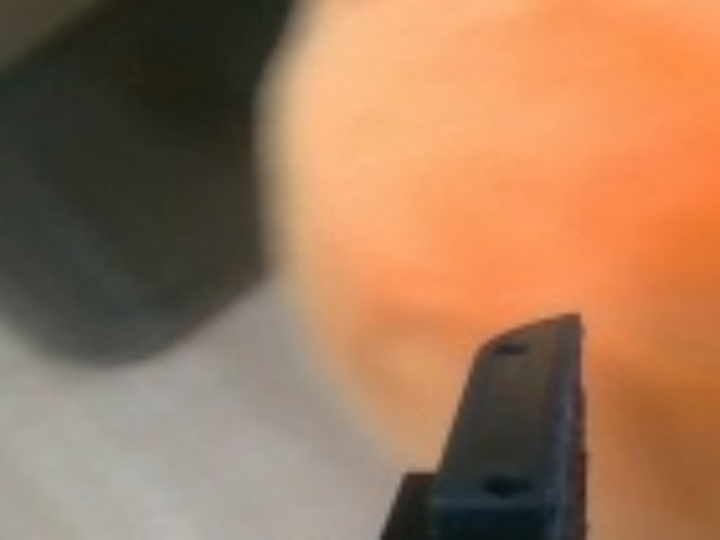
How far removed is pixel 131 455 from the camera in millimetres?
242

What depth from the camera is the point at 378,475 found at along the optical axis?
22.0cm

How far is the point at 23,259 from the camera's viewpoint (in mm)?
288

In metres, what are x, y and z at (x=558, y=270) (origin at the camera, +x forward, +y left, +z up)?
(0.165, -0.030, 0.000)

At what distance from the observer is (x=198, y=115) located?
30.4 centimetres

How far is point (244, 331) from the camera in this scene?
25.4 cm

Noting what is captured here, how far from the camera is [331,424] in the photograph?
231 mm

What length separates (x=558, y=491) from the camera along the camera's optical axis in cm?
7.7

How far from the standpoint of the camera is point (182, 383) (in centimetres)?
24.9

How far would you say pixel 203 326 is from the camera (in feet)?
0.85
